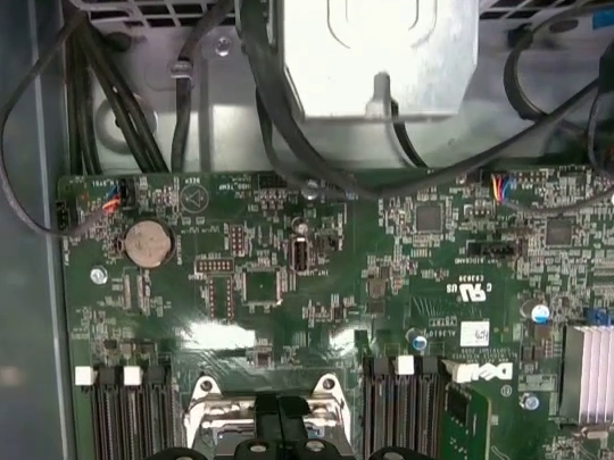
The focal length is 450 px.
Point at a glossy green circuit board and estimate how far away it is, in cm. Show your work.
Pixel: (278, 286)
Edge pixels: (69, 327), (563, 337)
Apparent size = √((563 - 69)² + (337 - 327)²) = 494 px
Actual size ≈ 22.5 cm
Distance from the camera = focal length · actual size / apparent size = 450 · 22.5 / 494 = 20.5 cm
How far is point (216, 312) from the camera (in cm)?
20.3
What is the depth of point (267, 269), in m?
0.200
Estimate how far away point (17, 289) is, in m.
0.168
